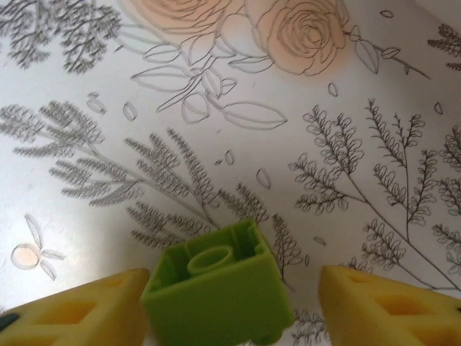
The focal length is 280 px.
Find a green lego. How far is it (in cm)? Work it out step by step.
Location: (216, 295)
Edges: (149, 319), (279, 274)
Apparent size = sqrt((279 - 149)^2 + (319 - 274)^2) = 138 px
Actual size ≈ 3.1 cm
Depth = focal length * actual size / apparent size = 280 * 3.1 / 138 = 6.3 cm
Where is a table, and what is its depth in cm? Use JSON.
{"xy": [216, 86], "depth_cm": 8.9}
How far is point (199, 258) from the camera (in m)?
0.081
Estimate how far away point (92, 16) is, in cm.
8.5
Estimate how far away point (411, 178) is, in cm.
9.6
